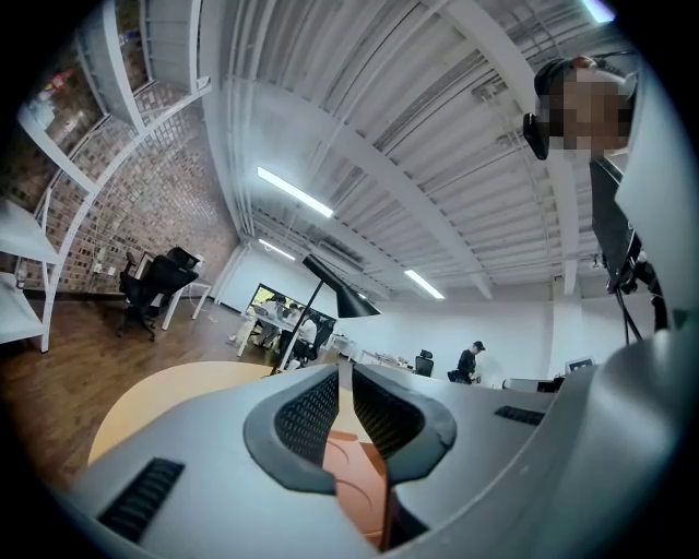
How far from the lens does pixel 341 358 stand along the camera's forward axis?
4.450m
